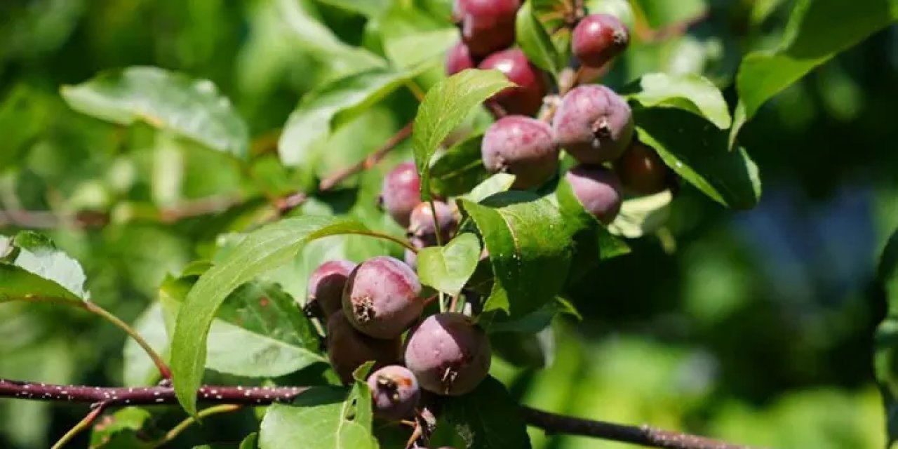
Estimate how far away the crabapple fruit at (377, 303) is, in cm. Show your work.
Opposite edges: (382, 256), (382, 338)
Real size ≈ 2.2 cm
Size in the image = 338 - 256 = 82 px
Focal length ≈ 3440 px
Distance from the camera = focal length * real size / size in the image = 3440 * 2.2 / 82 = 92.3 cm
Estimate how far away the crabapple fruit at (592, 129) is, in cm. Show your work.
Opposite edges: (551, 124), (633, 124)
Real size ≈ 2.3 cm
Size in the image = 633 - 551 = 82 px
Distance from the camera = focal length * real size / size in the image = 3440 * 2.3 / 82 = 96.5 cm
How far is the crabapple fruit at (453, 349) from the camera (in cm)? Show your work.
Opposite edges: (404, 354), (491, 354)
Real size ≈ 2.3 cm
Size in the image = 491 - 404 = 87 px
Distance from the camera = focal length * real size / size in the image = 3440 * 2.3 / 87 = 90.9 cm
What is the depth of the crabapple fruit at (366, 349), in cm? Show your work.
Opposite edges: (325, 346), (401, 346)
Real size ≈ 2.0 cm
Size in the image = 401 - 325 = 76 px
Distance from the camera = focal length * real size / size in the image = 3440 * 2.0 / 76 = 90.5 cm
